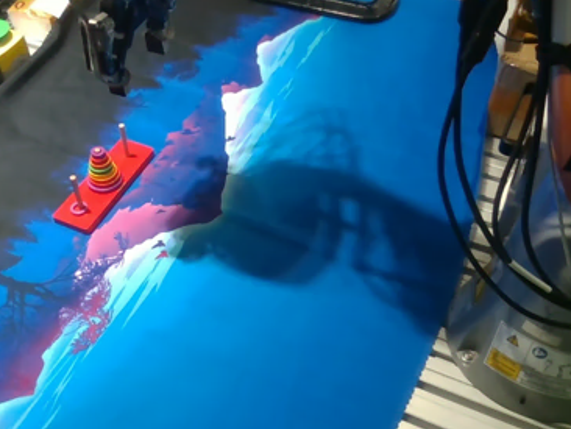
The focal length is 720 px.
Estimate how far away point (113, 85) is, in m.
0.80
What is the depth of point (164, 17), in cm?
83.7
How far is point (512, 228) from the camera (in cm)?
70.6
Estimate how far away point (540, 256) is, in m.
0.68
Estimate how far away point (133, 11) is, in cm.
76.1
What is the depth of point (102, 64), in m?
0.76
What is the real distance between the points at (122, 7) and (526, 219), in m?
0.46
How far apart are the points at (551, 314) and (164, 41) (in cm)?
52.0
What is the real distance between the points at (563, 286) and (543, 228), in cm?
5.7
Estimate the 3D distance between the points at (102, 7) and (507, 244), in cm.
47.7
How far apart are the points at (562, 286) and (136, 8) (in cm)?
50.8
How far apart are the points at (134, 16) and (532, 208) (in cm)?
45.1
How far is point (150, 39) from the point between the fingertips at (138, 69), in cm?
4.5
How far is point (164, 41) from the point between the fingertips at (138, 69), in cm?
4.8
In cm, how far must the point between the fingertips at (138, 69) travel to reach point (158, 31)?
5.1
